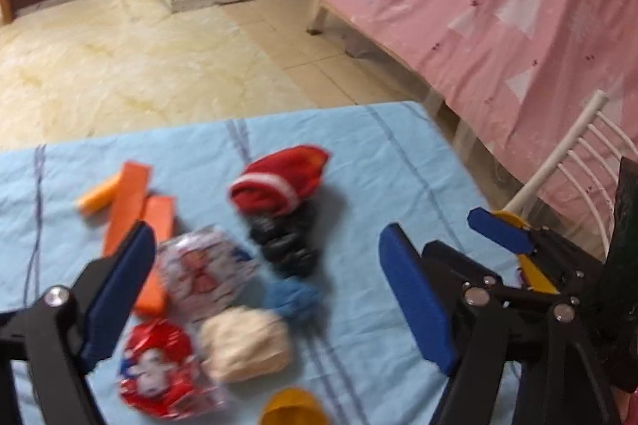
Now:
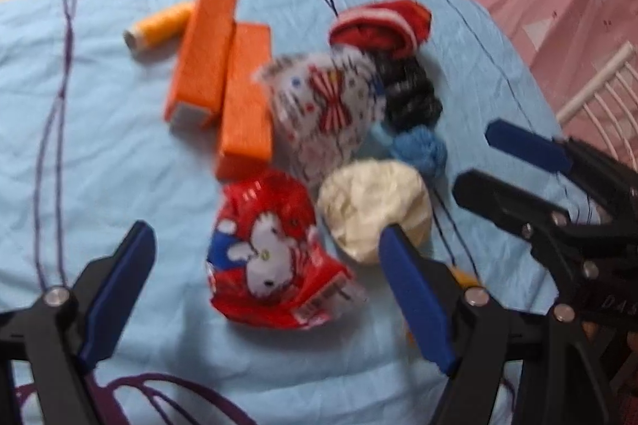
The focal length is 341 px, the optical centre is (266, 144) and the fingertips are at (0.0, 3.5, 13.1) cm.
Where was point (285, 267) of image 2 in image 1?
[161, 382]
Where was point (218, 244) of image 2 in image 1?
[125, 363]
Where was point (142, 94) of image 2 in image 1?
[88, 252]
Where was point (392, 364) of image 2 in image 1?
out of view
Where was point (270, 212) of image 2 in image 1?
[155, 347]
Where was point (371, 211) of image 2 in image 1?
[224, 350]
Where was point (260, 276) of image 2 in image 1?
[146, 385]
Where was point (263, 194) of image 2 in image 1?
[151, 335]
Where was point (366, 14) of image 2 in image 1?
[253, 177]
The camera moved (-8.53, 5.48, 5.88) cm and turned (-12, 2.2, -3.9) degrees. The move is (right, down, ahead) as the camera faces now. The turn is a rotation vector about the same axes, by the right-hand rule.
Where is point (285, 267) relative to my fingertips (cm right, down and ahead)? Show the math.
Same point in image 1: (161, 382)
Lens distortion: too large to triangulate
Depth by eye ≈ 12.2 cm
Right of the camera ≈ 0.7 cm
Down from the camera ≈ 4.6 cm
Offset = (right, down, depth) - fingertips = (0.7, 4.6, 12.2) - (0.0, 3.5, 13.1) = (0.7, 1.1, -0.9) cm
Between the fingers? yes
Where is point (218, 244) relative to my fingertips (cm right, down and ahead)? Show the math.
Same point in image 1: (125, 363)
Lens distortion: too large to triangulate
Depth by eye ≈ 12.5 cm
Right of the camera ≈ -1.9 cm
Down from the camera ≈ 3.8 cm
Offset = (right, down, depth) - fingertips = (-1.9, 3.8, 12.5) - (0.0, 3.5, 13.1) = (-1.9, 0.3, -0.6) cm
Between the fingers? yes
